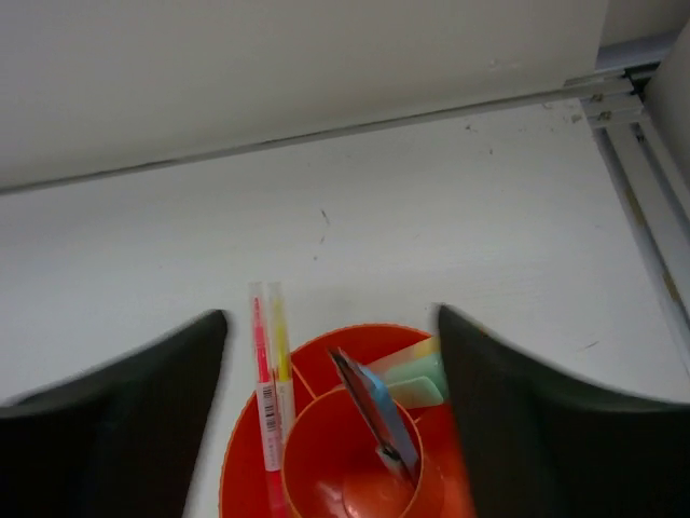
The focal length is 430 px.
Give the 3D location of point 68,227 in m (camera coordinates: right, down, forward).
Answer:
(-0.352, -0.044, 0.533)

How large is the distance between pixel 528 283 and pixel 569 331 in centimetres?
4.7

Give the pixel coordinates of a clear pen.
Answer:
[270,378]

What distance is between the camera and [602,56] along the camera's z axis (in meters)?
0.44

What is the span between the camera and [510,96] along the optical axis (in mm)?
470

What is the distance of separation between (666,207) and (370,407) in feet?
1.08

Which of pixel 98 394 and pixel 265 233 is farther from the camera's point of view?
pixel 265 233

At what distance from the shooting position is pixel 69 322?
436 mm

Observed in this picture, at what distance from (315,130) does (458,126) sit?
175mm

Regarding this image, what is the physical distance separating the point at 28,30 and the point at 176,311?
337 mm

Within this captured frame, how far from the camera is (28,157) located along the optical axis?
0.60 m

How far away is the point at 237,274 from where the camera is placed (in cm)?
41.4

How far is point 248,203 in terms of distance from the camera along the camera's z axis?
468mm

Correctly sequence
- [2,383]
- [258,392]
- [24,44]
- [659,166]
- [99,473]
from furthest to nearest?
[24,44]
[2,383]
[659,166]
[258,392]
[99,473]

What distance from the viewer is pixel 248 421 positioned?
0.23m

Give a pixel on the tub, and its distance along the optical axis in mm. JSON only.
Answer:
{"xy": [239, 487], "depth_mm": 216}

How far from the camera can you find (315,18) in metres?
0.42

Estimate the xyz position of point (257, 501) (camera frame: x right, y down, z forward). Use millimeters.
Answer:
(-47, 125, 222)

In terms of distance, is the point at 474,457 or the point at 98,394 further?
the point at 474,457
